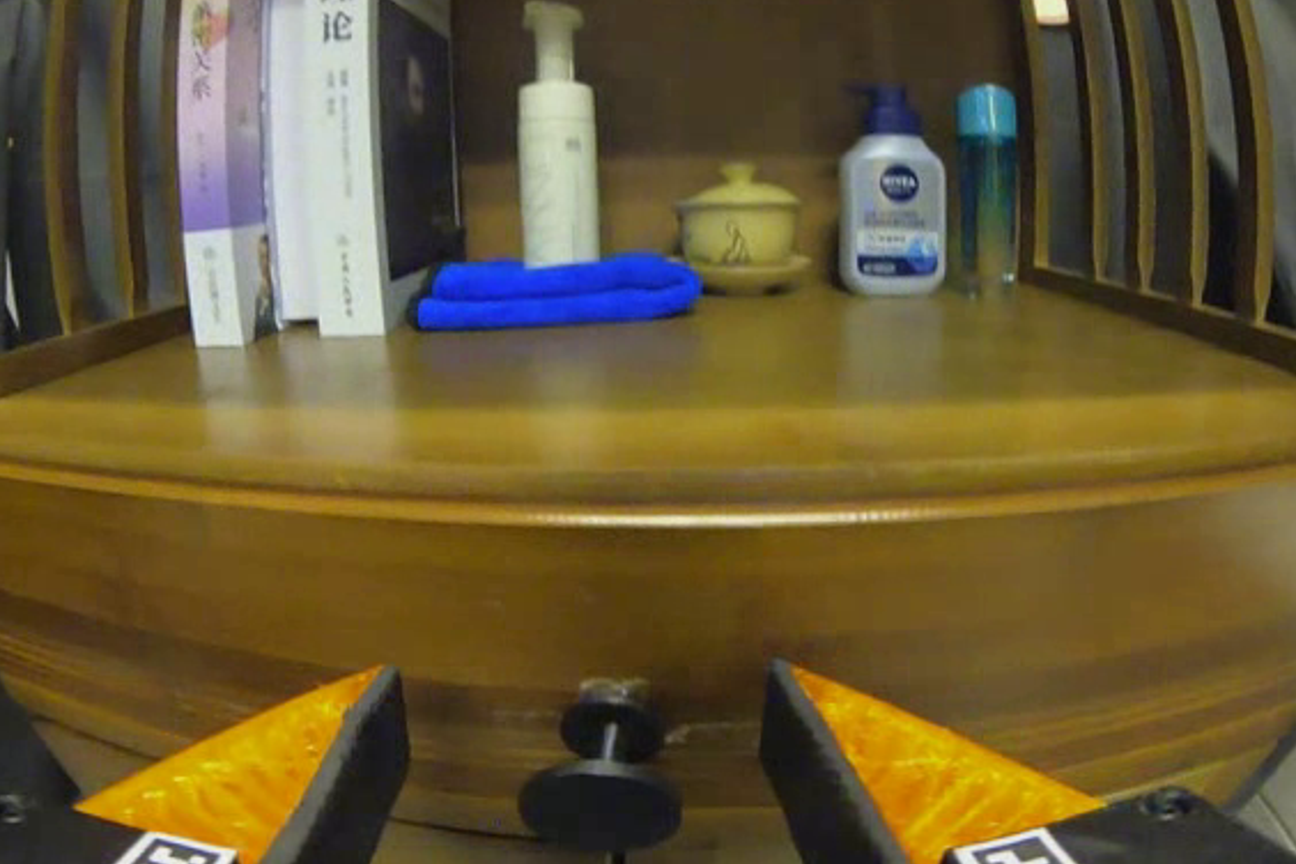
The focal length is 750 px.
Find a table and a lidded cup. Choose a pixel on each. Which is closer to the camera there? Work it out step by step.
Table: pixel (720, 412), depth ≈ 20.6 cm
Lidded cup: pixel (741, 224), depth ≈ 38.8 cm
Depths: 20.6 < 38.8
Closer: table
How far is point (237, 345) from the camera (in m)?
0.33
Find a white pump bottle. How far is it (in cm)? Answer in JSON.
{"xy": [557, 136], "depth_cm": 37.7}
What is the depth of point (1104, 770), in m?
0.16
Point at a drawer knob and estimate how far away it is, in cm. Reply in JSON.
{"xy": [603, 780], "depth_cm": 13.1}
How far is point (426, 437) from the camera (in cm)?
19.6
